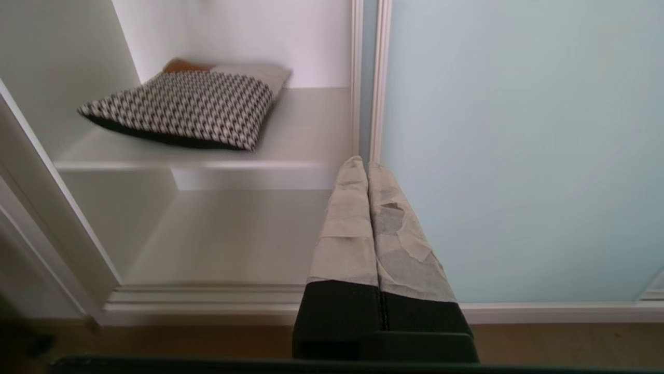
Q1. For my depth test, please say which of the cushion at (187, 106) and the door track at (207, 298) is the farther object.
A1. the door track

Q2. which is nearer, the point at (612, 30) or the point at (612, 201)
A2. the point at (612, 30)

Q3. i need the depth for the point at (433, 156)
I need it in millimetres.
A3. 665 millimetres

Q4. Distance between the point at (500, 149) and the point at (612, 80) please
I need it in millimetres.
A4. 203 millimetres

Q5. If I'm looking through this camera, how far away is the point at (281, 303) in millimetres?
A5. 987 millimetres

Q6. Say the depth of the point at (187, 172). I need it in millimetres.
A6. 1298 millimetres

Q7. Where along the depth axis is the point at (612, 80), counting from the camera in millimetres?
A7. 568 millimetres

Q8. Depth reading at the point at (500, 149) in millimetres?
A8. 650 millimetres

